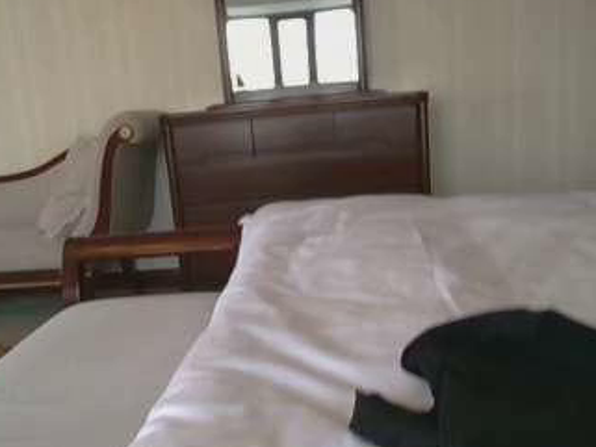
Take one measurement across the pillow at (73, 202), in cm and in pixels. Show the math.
True span ≈ 46.3 cm
Edges: (58, 238), (99, 143)
Span in pixels = √((99 − 58)² + (238 − 143)²) = 103 px
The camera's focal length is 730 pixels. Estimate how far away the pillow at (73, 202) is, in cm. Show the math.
Distance = focal length × true span ÷ span in pixels = 730 × 46.3 ÷ 103 = 328.1 cm
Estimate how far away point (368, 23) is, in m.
3.45
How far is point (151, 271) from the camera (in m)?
3.75
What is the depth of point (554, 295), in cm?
84.1
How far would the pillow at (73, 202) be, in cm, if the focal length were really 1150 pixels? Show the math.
Distance = focal length × true span ÷ span in pixels = 1150 × 46.3 ÷ 103 = 516.9 cm
